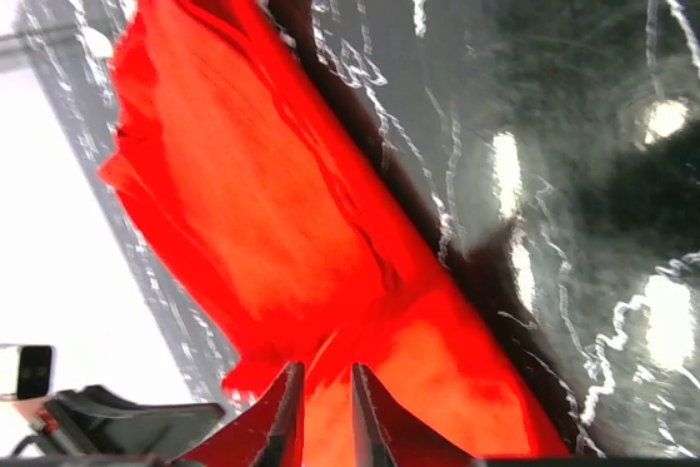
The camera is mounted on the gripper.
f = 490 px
**With a tolerance of 3 cm, is the gripper pointed at the red cloth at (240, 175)?**
No

**How far does the arm still need to advance before the fingertips are even with the red cloth? Measure in cm. Reply in plain English.**
Around 12.8 cm to go.

